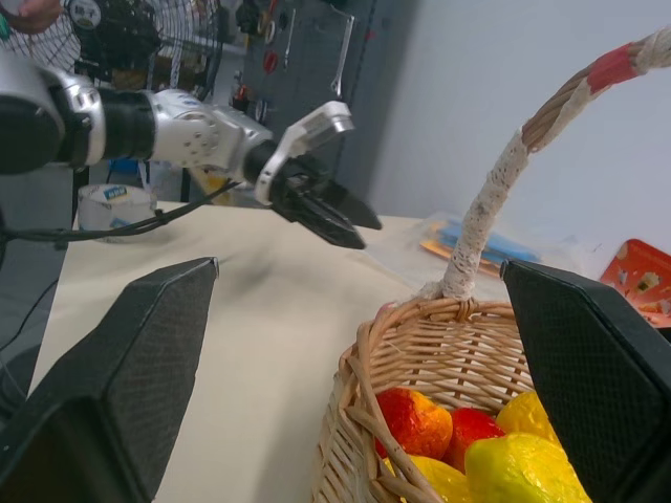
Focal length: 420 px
> What's the camera depth reading for the spot at (599,323)? Give it in centimetres. A rough figure will do.
7 centimetres.
> Which is the closer of the two, the spot at (250,248) or the spot at (457,479)?
The spot at (457,479).
> Depth ordering question: the spot at (307,311) in front of the spot at (434,383) relative to the camera? (Y/N)
N.
